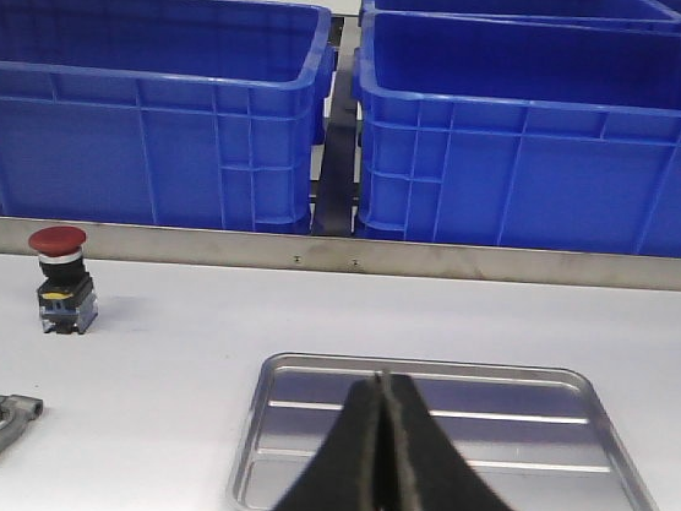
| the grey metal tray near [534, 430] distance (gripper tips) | 12.3 inches |
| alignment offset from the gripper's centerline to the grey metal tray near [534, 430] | right: 4.1 inches, then down: 6.9 inches |
